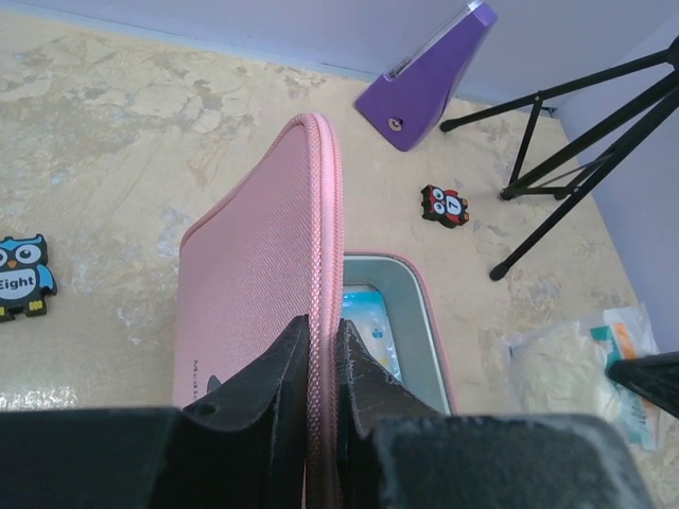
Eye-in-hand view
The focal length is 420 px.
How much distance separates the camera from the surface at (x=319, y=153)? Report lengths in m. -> ~0.155m.
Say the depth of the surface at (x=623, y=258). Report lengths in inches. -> ~29.8in.
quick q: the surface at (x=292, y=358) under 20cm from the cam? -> Yes.
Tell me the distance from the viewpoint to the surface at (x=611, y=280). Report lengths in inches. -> ~28.1in.
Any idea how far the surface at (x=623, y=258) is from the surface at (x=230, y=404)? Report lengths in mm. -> ~867mm.
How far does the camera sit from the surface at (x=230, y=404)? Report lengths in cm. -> ~7.6cm.
